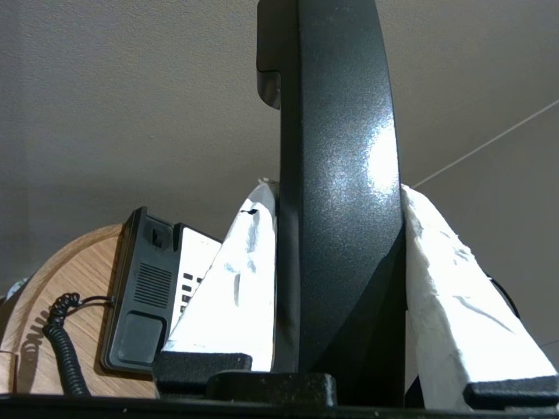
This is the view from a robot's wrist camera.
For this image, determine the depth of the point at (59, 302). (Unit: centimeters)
44.6 cm.
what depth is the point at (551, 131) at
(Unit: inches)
35.1 in.
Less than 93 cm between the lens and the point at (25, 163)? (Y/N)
Y.
